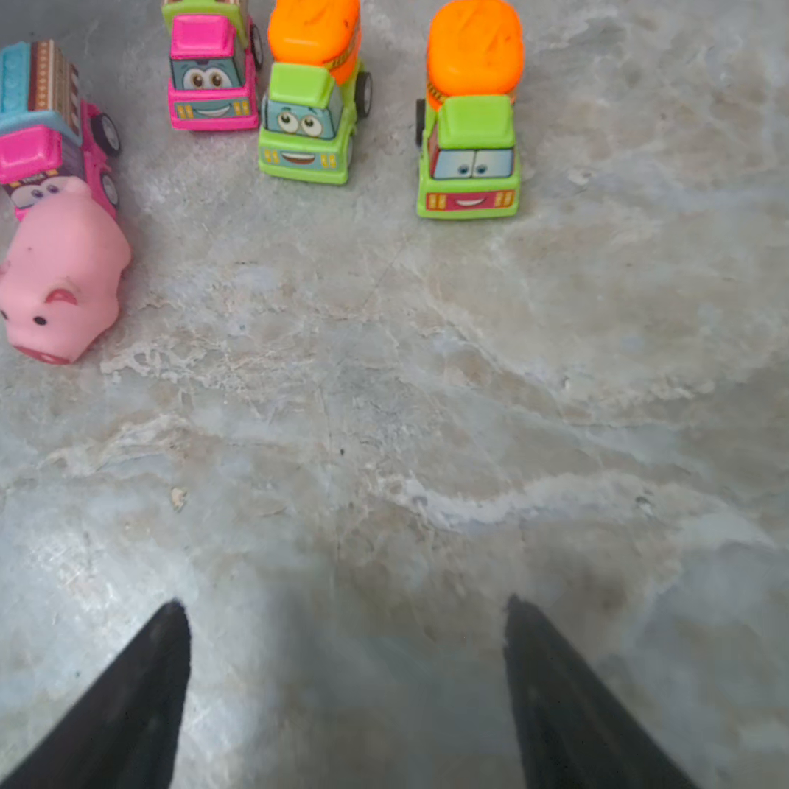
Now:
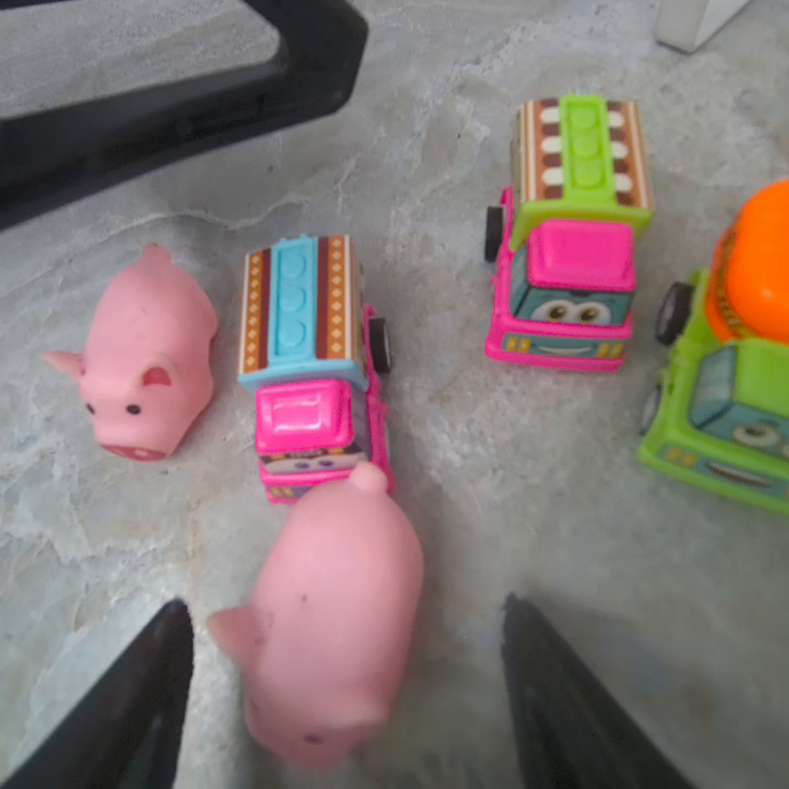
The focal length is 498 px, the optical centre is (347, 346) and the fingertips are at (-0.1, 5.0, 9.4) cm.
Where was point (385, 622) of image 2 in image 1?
[84, 253]
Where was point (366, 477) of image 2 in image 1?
[74, 185]
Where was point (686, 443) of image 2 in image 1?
[268, 144]
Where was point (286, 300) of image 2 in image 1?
[9, 81]
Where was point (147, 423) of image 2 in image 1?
out of view
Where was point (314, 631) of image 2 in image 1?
[35, 262]
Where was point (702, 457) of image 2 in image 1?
[278, 151]
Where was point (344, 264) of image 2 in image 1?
[49, 56]
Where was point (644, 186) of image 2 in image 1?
out of view
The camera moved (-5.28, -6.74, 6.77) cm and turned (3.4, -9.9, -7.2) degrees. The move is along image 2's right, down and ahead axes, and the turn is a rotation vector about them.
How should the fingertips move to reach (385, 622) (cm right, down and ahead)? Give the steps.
Match in image 1: (84, 253)
Lens distortion: small
Without the rotation = (84, 253) rotated by (-3.4, 9.9, 7.2) degrees = (198, 264)
Disparity in y = 264 − 622 = -358 px
Pixels from centre = 264 − 346 = -82 px
Depth = (focal length × move down − pixels from centre × move ahead) ÷ disparity = (498 × (-6.74) − (-82) × 6.77) ÷ (-358) = (-3356.52 − (-555.14)) ÷ (-358) = -2801.38 ÷ (-358) = 7.8 cm
Right of the camera ≈ 0.6 cm
Down from the camera ≈ 4.1 cm
Offset = (right, down, depth) − fingertips = (0.6, 4.1, 7.8) − (-0.1, 5.0, 9.4) = (0.7, -0.9, -1.6) cm
Between the fingers? maybe
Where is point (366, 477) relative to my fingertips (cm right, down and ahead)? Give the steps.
Match in image 1: (74, 185)
Lens distortion: small, but non-square pixels can throw off triangulation
Estimated depth ≈ 9.5 cm
Right of the camera ≈ 0.4 cm
Down from the camera ≈ 2.3 cm
Offset = (right, down, depth) − fingertips = (0.4, 2.3, 9.5) − (-0.1, 5.0, 9.4) = (0.5, -2.7, 0.1) cm
Between the fingers? no
